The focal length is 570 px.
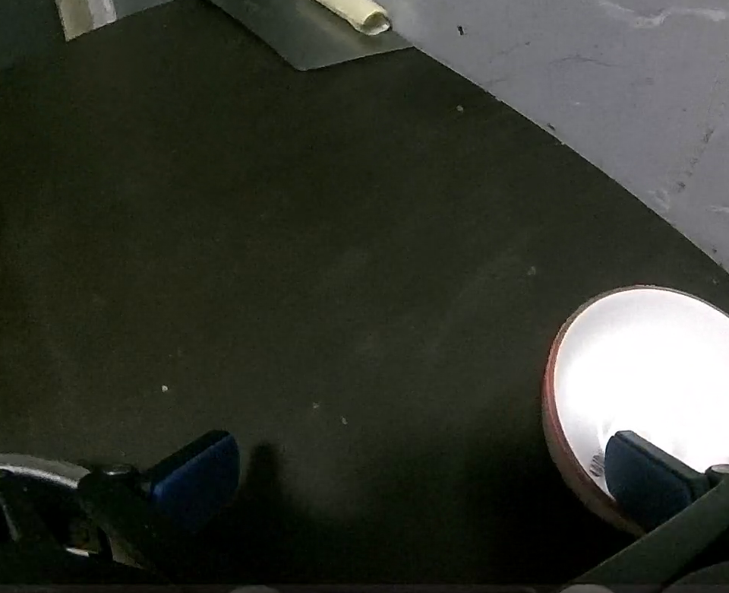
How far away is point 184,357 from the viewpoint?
0.666ft

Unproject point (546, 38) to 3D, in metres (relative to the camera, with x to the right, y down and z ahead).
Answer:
(0.090, -0.131, 0.255)

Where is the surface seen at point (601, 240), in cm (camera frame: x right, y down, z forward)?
(10.8, -2.5, 24.2)

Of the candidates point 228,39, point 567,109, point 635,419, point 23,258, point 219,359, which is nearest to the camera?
point 635,419

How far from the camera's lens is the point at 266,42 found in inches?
13.01

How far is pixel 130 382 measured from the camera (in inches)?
7.70

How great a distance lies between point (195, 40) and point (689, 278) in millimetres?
332

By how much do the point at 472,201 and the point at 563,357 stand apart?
0.115 meters

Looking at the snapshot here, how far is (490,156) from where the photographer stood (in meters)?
0.275

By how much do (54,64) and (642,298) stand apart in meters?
0.390

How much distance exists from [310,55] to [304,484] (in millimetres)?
254

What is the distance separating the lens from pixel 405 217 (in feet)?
0.810

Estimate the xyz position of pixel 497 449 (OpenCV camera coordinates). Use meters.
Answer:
(0.044, 0.052, 0.184)

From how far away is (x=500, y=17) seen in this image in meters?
0.271

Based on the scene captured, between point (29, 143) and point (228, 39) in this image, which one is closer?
point (29, 143)

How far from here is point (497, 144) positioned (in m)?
0.280

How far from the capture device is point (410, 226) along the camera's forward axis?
9.60 inches

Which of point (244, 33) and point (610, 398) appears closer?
point (610, 398)

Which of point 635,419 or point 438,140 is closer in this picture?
point 635,419

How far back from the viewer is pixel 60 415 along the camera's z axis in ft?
0.609

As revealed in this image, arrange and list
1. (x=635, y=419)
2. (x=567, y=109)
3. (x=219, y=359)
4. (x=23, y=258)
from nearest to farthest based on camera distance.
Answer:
(x=635, y=419) → (x=219, y=359) → (x=23, y=258) → (x=567, y=109)

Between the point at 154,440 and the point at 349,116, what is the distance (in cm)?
19.1

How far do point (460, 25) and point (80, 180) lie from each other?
0.738ft
